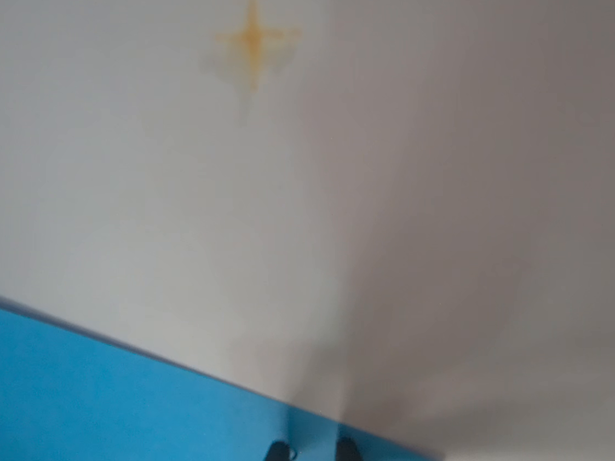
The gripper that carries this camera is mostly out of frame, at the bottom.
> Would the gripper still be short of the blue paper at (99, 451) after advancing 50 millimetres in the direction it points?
no
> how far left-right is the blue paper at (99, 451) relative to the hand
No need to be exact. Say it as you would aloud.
seventy-eight millimetres to the left
